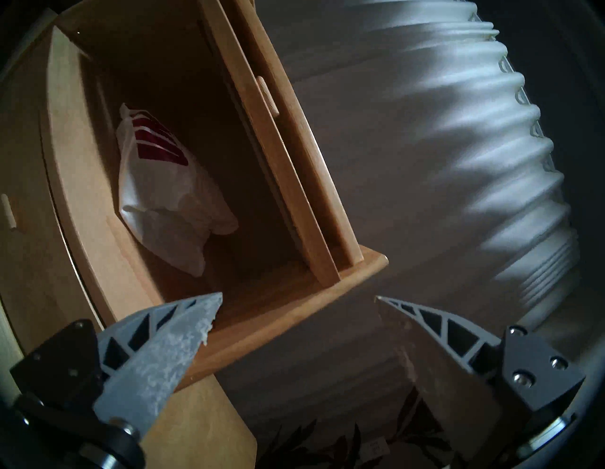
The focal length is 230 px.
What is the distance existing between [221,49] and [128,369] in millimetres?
245

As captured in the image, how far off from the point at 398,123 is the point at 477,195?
570 millimetres

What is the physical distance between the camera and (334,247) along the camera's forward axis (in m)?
0.244

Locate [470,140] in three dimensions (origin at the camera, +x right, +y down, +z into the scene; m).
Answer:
(0.919, -0.495, 1.097)

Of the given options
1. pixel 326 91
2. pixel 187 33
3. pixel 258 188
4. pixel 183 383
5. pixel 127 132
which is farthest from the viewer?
pixel 326 91

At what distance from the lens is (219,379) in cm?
104.1

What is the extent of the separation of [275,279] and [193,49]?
1.223 ft

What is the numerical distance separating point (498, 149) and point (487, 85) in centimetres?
39.2

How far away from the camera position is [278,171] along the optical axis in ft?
0.653

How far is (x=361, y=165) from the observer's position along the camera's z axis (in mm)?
1069

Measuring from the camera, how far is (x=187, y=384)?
0.161 metres

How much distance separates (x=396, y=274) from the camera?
3.513ft

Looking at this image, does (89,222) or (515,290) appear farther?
(515,290)

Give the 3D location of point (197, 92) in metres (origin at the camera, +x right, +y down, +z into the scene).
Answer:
(-0.199, -0.276, 0.418)

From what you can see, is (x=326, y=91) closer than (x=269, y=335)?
No

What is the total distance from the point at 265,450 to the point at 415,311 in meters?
1.497

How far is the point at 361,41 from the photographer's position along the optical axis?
102.1 centimetres

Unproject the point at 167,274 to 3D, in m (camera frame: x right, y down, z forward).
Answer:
(-0.145, 0.046, 0.242)

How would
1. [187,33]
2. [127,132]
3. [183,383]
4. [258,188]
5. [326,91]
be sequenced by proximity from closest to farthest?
[183,383] < [127,132] < [187,33] < [258,188] < [326,91]

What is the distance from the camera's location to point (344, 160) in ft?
3.489

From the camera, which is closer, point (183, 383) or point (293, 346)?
point (183, 383)

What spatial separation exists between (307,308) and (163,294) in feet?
0.481

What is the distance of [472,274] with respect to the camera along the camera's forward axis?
110.3cm
